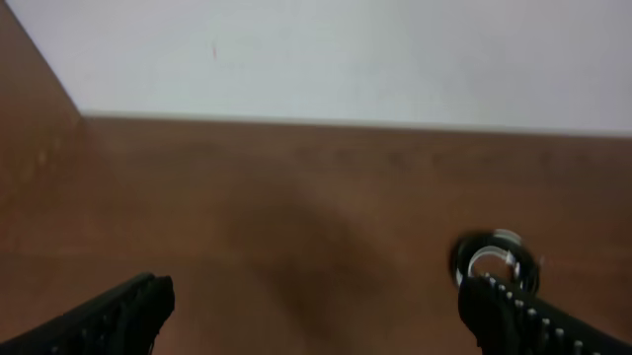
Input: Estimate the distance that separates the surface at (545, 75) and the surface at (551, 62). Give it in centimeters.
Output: 3 centimeters
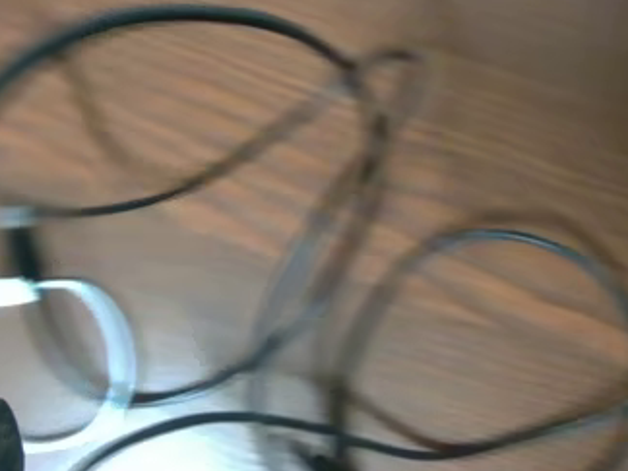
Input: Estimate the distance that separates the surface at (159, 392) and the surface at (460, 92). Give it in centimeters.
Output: 22 centimeters
